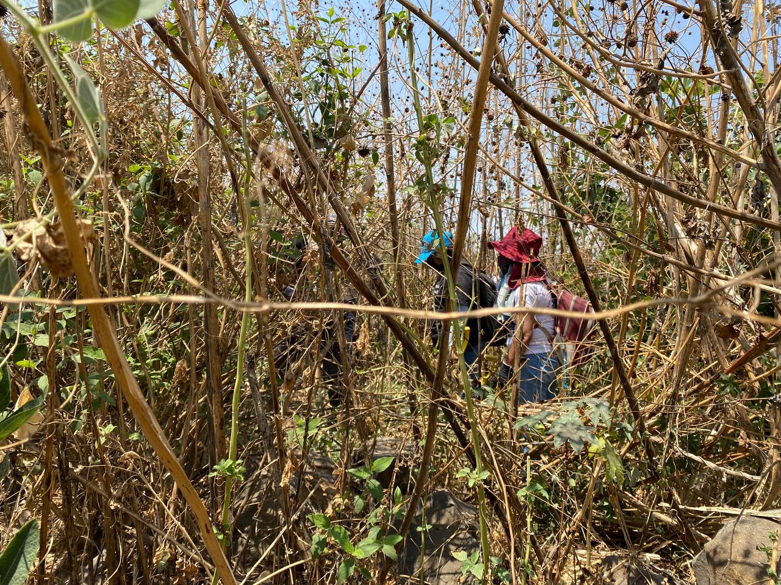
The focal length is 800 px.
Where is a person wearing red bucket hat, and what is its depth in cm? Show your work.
Position in the image: (527, 326)
Opposite edges: (515, 227), (537, 400)
Apparent size = sqrt((537 - 515)^2 + (400 - 227)^2) = 174 px
True size ≈ 99.0 cm
Depth = focal length * true size / apparent size = 800 * 99.0 / 174 = 455.2 cm
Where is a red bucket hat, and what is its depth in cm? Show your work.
Position in the image: (518, 245)
Opposite edges: (488, 245), (541, 247)
Apparent size = sqrt((541 - 488)^2 + (247 - 245)^2) = 53 px
True size ≈ 28.5 cm
Depth = focal length * true size / apparent size = 800 * 28.5 / 53 = 430.2 cm
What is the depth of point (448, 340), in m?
2.67
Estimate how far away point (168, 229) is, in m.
3.37
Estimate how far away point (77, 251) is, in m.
1.73
